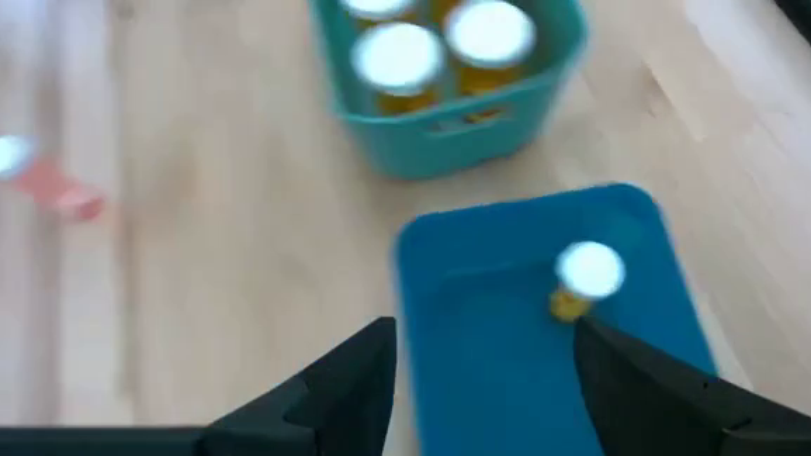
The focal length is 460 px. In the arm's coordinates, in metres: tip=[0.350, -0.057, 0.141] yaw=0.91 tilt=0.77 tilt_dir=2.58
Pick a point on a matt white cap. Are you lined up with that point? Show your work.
Matt white cap: pixel (589, 262)
Where the gripper would land if it went straight down: (486, 397)
Gap right in the picture ≈ 0.048 m
Gap up in the picture ≈ 0.052 m
Picture right, in the arm's axes = (cos(yaw), sin(yaw)) = (cos(0.91), sin(0.91)) = (0.614, 0.790)
Picture up, in the arm's axes = (-sin(yaw), cos(yaw)) = (-0.790, 0.614)
Move = gap right · picture right + gap up · picture up = 0.048 · (0.614, 0.790) + 0.052 · (-0.790, 0.614) = (-0.012, 0.070) m
Goal = tip + move = (0.350, -0.057) + (-0.012, 0.070) = (0.338, 0.013) m
Distance to move = √((-0.012)² + 0.070²) = 0.071 m
Lined up (within 0.02 m)? 0.071 ≥ 0.02, so no
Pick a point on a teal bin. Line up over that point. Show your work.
Teal bin: pixel (420, 145)
Where the gripper would land if it went straight down: (486, 397)
Gap right in the picture ≈ -0.031 m
Gap up in the picture ≈ 0.130 m
Picture right, in the arm's axes = (cos(yaw), sin(yaw)) = (cos(0.91), sin(0.91)) = (0.614, 0.790)
Picture up, in the arm's axes = (-sin(yaw), cos(yaw)) = (-0.790, 0.614)
Move = gap right · picture right + gap up · picture up = -0.031 · (0.614, 0.790) + 0.130 · (-0.790, 0.614) = (-0.122, 0.055) m
Goal = tip + move = (0.350, -0.057) + (-0.122, 0.055) = (0.228, -0.002) m
Distance to move = √((-0.122)² + 0.055²) = 0.134 m
Lined up before the move (within 0.02 m)? 0.134 ≥ 0.02, so no
